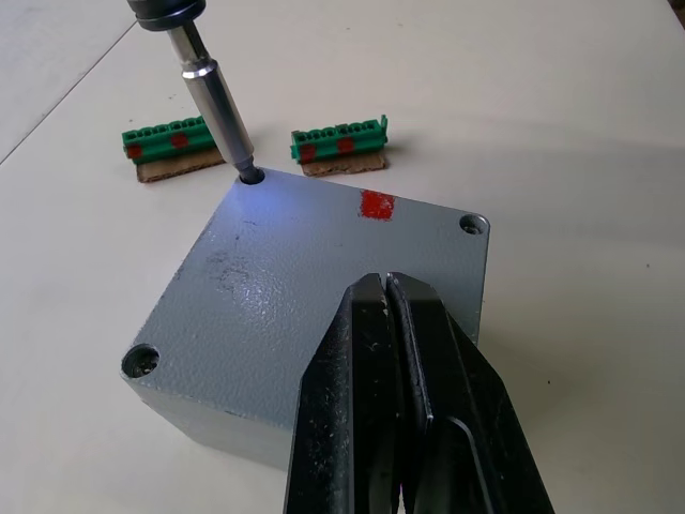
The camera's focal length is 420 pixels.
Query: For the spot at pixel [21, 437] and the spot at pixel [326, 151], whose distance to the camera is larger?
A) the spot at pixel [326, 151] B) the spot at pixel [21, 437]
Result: A
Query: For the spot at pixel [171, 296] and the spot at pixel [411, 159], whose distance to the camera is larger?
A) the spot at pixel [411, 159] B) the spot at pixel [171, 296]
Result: A
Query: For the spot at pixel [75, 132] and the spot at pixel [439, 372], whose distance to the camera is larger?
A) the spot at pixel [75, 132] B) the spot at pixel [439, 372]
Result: A
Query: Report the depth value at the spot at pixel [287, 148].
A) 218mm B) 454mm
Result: A
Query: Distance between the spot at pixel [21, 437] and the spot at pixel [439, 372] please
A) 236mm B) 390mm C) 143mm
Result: C
